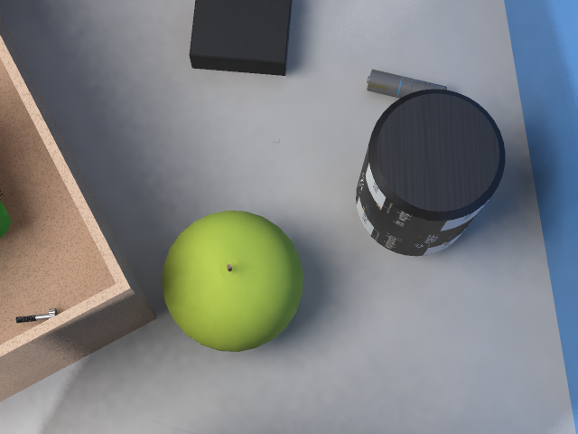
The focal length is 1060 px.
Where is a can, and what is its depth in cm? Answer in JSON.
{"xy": [428, 171], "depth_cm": 56.9}
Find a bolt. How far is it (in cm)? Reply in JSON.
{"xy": [37, 316], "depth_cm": 65.1}
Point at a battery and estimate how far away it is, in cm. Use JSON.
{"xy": [396, 84], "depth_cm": 68.1}
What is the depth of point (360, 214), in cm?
66.2
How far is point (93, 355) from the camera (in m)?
0.655
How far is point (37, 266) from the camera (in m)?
0.664
